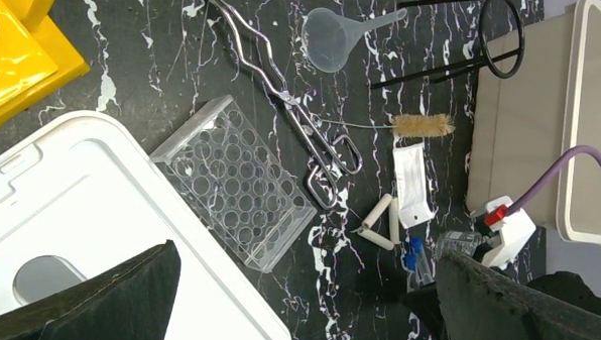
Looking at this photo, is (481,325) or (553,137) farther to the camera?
(553,137)

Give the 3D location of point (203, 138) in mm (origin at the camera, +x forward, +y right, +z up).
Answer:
(366, -80, 25)

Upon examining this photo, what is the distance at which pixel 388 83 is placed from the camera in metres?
0.489

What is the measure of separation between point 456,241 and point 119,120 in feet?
1.353

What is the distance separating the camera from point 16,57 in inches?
8.47

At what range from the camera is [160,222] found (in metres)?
0.335

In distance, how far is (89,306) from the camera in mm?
89

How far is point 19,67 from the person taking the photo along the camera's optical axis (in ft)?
0.707

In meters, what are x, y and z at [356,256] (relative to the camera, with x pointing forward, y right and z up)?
(0.478, 0.062, -0.097)

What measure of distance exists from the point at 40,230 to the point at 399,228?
14.81 inches

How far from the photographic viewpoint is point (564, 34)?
51.1cm

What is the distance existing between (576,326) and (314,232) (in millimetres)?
370

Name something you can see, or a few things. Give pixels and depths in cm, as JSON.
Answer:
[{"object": "white triangle", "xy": [382, 226], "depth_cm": 50.3}, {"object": "well plate", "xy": [238, 194], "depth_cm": 39.0}, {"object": "blue-capped tubes", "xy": [413, 254], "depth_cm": 53.1}, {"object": "small brush", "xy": [421, 127], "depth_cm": 51.0}]

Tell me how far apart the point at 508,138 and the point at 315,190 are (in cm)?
28.3

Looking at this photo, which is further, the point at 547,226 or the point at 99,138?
the point at 547,226

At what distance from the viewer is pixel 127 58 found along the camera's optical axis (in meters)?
0.335

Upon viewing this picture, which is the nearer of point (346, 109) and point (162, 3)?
point (162, 3)

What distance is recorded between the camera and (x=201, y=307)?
1.156 ft
